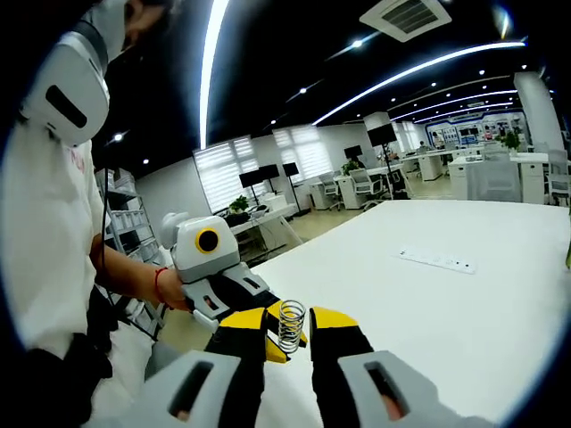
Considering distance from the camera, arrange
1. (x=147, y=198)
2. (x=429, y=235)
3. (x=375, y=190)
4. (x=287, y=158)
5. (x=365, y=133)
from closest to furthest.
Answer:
(x=429, y=235), (x=375, y=190), (x=147, y=198), (x=287, y=158), (x=365, y=133)

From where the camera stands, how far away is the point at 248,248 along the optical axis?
3620 millimetres

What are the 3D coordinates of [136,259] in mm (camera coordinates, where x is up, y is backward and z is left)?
(-501, -1824, 2006)

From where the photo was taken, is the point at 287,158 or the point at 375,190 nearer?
the point at 375,190

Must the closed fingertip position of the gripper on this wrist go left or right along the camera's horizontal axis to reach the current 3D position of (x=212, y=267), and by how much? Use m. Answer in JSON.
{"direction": "left", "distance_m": 0.089}

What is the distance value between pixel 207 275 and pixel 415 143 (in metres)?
8.273

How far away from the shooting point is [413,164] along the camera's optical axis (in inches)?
205.78

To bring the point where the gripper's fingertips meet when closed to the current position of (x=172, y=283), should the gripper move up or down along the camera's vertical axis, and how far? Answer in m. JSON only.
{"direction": "down", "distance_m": 0.022}

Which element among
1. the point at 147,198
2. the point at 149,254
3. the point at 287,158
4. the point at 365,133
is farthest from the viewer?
the point at 365,133

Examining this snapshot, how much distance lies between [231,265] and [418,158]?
567.1 centimetres

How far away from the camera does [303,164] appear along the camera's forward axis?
5283 millimetres

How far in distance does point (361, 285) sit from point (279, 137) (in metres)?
5.238

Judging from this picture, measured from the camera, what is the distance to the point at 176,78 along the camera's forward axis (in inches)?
66.88

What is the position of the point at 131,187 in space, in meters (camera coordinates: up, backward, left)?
(0.600, -2.476, 2.848)

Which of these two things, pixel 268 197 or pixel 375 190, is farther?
pixel 375 190

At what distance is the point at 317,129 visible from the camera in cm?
543.9

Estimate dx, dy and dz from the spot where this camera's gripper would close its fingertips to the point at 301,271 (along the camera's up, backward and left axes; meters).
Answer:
(-0.121, -0.536, -0.039)

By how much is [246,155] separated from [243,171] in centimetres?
45.9

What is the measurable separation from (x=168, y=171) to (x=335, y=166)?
15.947ft

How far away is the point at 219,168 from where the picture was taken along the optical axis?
446.1 cm

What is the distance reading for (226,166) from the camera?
452.5 cm

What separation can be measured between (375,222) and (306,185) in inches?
179.06

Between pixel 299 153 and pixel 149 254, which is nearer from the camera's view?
pixel 149 254

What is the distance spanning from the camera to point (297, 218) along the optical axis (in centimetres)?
501.7

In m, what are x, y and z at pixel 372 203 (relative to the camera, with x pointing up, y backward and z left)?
(0.364, -3.714, -1.772)

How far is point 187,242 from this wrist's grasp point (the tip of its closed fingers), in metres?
0.123

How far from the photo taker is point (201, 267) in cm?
18.2
